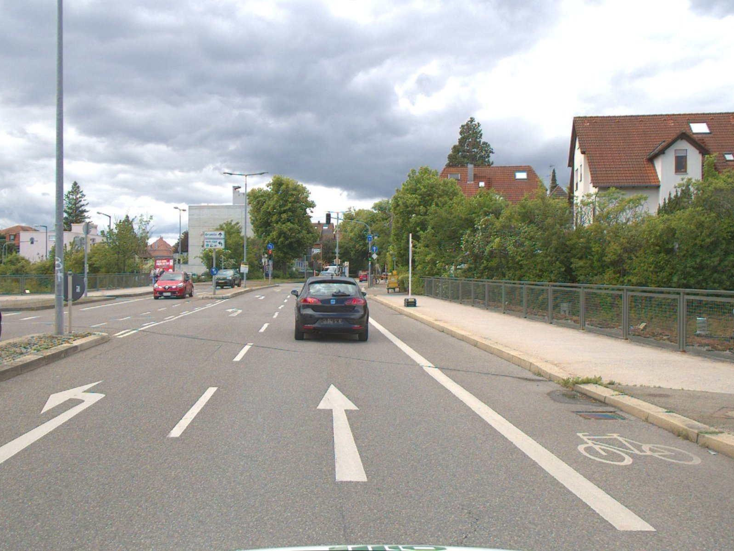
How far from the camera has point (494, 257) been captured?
40.9 meters

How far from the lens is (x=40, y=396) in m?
8.83

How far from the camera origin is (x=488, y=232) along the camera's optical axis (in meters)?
41.3

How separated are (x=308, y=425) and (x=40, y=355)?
6289mm

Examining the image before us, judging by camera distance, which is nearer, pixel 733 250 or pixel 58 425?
pixel 58 425

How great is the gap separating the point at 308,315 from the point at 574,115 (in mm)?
40375

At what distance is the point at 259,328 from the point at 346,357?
6.16m

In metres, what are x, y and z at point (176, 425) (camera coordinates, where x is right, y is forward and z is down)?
(-1.91, 7.37, 1.43)

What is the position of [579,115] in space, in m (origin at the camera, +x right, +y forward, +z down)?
(14.74, 51.74, -10.55)

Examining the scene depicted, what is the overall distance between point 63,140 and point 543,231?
29.0 meters

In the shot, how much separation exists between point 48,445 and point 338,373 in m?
5.60

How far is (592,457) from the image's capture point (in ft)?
21.3

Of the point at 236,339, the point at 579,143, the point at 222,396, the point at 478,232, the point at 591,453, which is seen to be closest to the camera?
the point at 591,453

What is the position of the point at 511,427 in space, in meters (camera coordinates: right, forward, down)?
(1.49, 7.70, 1.50)

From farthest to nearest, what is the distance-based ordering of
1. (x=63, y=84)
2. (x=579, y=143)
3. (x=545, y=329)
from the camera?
(x=579, y=143)
(x=545, y=329)
(x=63, y=84)

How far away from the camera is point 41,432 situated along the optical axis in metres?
6.90

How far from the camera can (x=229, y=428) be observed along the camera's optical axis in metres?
7.26

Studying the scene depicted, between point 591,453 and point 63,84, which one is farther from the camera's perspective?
point 63,84

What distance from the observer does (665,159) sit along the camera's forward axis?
44.8 m

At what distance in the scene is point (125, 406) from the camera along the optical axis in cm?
838

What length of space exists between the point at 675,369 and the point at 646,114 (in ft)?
145

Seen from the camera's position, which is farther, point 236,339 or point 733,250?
point 733,250

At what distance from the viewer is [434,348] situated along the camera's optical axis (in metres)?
15.6
